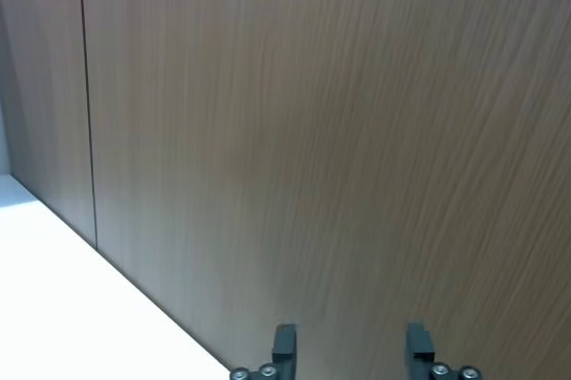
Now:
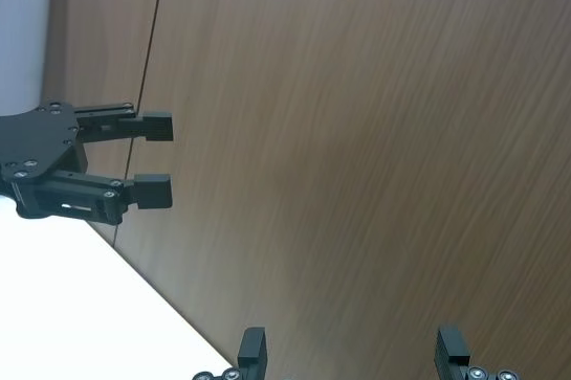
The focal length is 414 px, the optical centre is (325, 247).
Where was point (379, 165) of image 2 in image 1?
[340, 136]
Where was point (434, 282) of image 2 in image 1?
[418, 271]
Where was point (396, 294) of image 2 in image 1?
[378, 286]
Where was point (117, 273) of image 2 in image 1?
[100, 276]
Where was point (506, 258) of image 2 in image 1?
[500, 238]
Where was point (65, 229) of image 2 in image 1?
[44, 234]
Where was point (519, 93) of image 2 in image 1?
[499, 22]
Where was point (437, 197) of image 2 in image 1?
[410, 169]
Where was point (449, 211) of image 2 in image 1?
[427, 186]
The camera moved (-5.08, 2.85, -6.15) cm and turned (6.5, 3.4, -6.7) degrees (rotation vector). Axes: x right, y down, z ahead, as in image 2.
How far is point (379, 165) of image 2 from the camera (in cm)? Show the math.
Same point in image 1: (340, 136)
Lens distortion: small
With the camera's turn undone = (340, 136) rotated by (-6.5, -3.4, 6.7) degrees = (325, 186)
Disparity in x = 325 - 379 = -54 px
Pixels from centre = 325 - 325 = 0 px
Depth = (focal length * move right - pixels from centre * move ahead) / disparity = (414 * (-5.08) - 0 * (-6.15)) / (-54) = (-2103.12 - 0) / (-54) = -2103.12 / (-54) = 38.9 cm
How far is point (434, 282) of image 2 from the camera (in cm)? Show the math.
Same point in image 1: (418, 271)
Lens distortion: small
With the camera's turn undone = (418, 271) rotated by (-6.5, -3.4, 6.7) degrees = (388, 327)
Disparity in x = 388 - 434 = -46 px
Pixels from centre = 388 - 325 = 63 px
Depth = (focal length * move right - pixels from centre * move ahead) / disparity = (414 * (-5.08) - 63 * (-6.15)) / (-46) = (-2103.12 - (-387.45)) / (-46) = -1715.67 / (-46) = 37.3 cm
